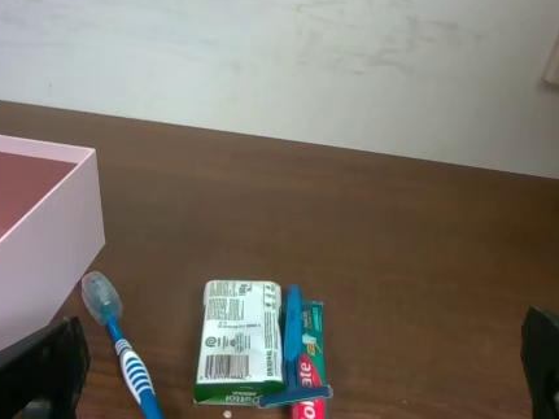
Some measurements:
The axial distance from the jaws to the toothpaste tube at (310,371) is 0.113 m.
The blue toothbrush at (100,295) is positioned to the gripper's left.
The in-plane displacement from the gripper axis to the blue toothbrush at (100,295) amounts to 0.131 m left and 0.119 m down.
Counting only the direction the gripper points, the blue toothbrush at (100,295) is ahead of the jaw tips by 0.160 m.
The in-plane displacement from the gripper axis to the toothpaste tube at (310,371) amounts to 0.013 m right and 0.138 m down.
